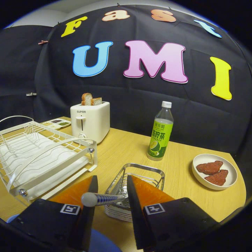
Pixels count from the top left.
### Give the depth of the wooden table @ column 195, row 196 relative to the camera. Use cm. Answer in JSON.
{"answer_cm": 18.5}

### does the green-labelled bottle @ column 160, row 131 sit closer to the lens than the spot at pixel column 70, row 173 does
Answer in JSON.
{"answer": false}

### Nearer to camera: the spot at pixel column 178, row 147, or the white toaster @ column 90, row 120? Answer in JSON.
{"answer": "white toaster @ column 90, row 120"}

### Which one is less deep in the scene, the spot at pixel column 159, row 161 or the spot at pixel column 136, row 96? Answer in JSON.
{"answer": "spot at pixel column 159, row 161"}

### Report the depth value at the small tray @ column 57, row 122. Use cm. Answer in JSON.
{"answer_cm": 57.2}

### Between the spot at pixel column 147, row 106 and the spot at pixel column 198, row 168, which is at greater depth? Answer in JSON.
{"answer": "spot at pixel column 147, row 106"}

